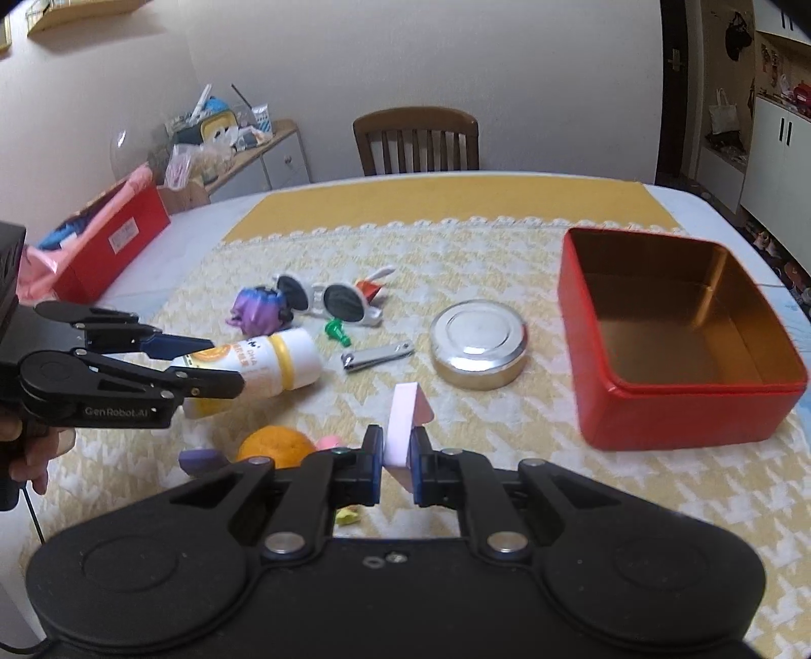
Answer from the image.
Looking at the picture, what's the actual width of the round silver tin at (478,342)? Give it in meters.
About 0.070 m, judging by the image.
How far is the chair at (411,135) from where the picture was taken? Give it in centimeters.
Depth: 108.1 cm.
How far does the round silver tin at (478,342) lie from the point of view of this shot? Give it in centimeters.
Depth: 26.8 cm.
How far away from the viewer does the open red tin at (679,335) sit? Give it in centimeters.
Maybe 26.3 cm.
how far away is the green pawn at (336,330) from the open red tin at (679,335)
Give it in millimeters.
306 mm
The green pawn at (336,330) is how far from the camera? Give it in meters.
The camera is 0.324 m from the green pawn at (336,330).
